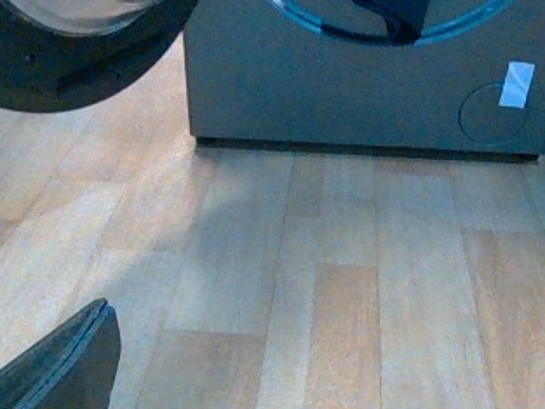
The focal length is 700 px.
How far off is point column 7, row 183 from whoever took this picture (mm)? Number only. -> 1118
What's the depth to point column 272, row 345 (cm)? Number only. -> 85.5
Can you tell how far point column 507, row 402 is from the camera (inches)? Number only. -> 30.8
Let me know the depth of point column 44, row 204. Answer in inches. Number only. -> 42.5
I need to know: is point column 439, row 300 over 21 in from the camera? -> yes
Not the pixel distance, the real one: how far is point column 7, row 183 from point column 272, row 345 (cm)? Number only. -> 53.0
